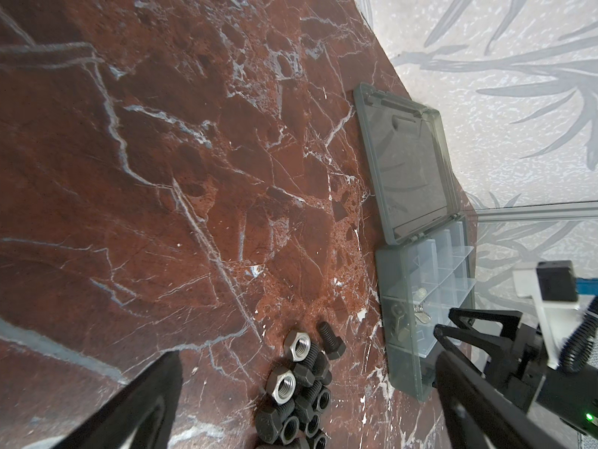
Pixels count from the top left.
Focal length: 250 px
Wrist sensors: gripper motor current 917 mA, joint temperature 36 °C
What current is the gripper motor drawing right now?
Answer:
The gripper motor is drawing 917 mA.
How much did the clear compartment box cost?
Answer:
I can't tell what the box cost from a photo.
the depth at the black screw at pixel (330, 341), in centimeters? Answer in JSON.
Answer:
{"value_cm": 26.2}
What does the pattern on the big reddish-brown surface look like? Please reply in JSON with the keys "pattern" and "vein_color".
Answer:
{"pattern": "marble-like veining", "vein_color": "whitish grey"}
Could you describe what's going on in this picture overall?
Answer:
A pile of nuts and bolts, mostly black with a couple of silvery nuts, sits on a veined reddish-brown surface near an open, see-through plastic box with compartments. Part of another robotic device reaches in from the right, and the pale wall behind is decorated with grey leaf shapes. Dark, blurry gripper fingers show at the bottom edge.
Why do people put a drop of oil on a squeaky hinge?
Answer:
Oil reduces the friction between the moving parts, which quiets the squeak and slows wear.
